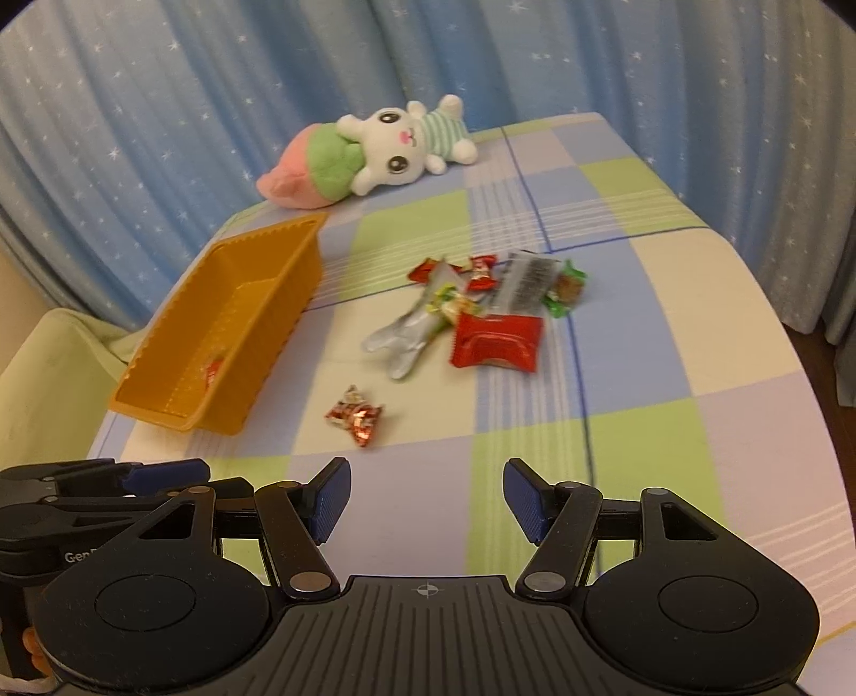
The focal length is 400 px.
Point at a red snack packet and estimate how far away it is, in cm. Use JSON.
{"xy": [495, 339], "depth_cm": 26.2}
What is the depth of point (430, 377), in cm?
30.0
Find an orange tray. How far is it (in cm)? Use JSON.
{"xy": [236, 310], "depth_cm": 46.8}
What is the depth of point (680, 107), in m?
0.563
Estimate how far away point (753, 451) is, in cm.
17.4
